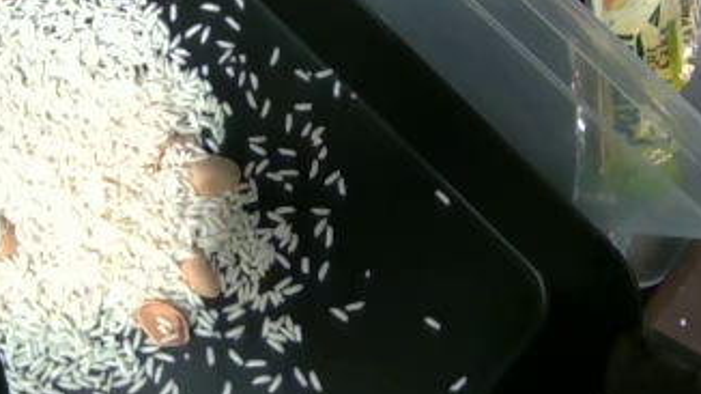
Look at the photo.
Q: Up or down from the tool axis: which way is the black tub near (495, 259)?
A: Down.
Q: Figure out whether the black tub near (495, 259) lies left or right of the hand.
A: Right.
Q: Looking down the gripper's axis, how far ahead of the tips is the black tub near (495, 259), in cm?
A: 13.2 centimetres.
